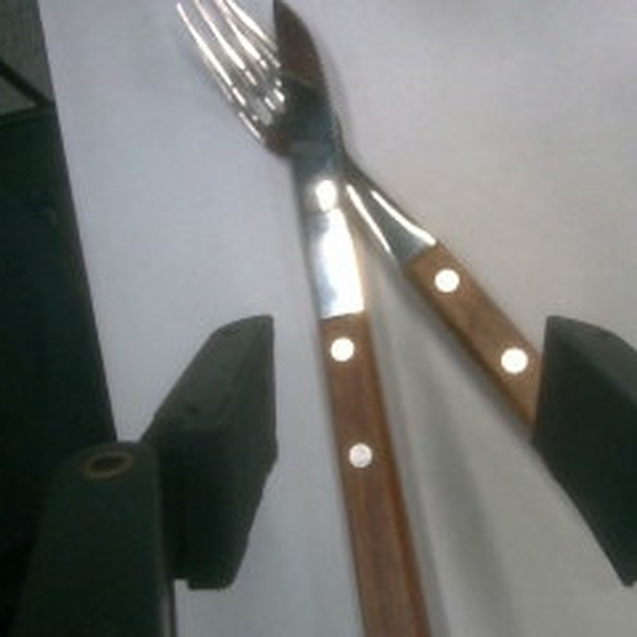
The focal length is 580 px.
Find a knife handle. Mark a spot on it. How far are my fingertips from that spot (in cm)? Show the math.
Where the fingertips would meet: at (400, 352), depth ≈ 11.2 cm
Knife handle: at (388, 579), depth ≈ 13.8 cm
Forward = object depth - fingertip depth = 13.8 - 11.2 = 2.6 cm
Right of the fingertips ≈ -0.1 cm
Down from the fingertips ≈ 5.6 cm
Total distance = √(forward² + right² + down²) = √(2.6² + (-0.1)² + 5.6²) = 6.2 cm
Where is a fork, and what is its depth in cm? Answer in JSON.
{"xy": [237, 46], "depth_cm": 18.6}
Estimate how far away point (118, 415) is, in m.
0.161
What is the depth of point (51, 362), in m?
0.182
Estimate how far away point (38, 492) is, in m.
0.174
